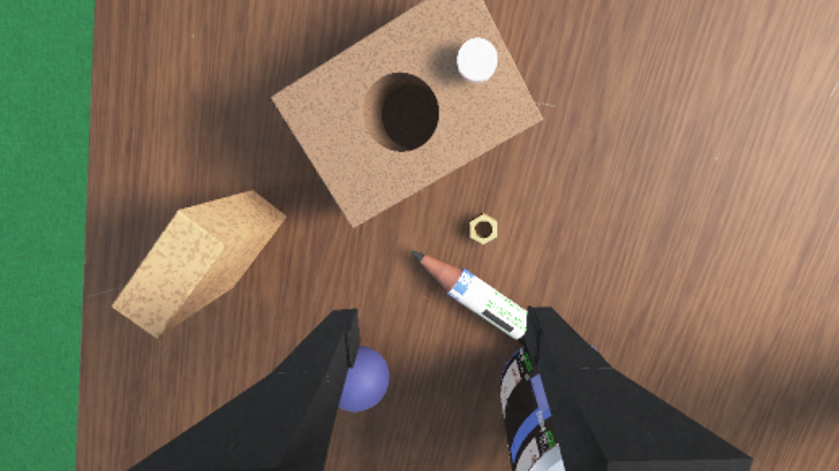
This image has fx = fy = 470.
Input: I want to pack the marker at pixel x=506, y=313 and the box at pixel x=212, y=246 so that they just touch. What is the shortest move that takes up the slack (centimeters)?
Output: 8 centimetres.
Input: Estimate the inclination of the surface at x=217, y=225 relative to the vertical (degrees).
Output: 0 degrees.
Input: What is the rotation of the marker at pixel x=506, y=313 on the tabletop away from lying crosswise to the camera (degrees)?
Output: 34 degrees.
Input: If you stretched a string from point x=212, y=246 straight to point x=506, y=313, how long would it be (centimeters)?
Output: 16 centimetres.
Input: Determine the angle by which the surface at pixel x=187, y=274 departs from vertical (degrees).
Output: 90 degrees.
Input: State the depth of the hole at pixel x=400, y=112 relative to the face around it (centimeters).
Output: 6 centimetres.
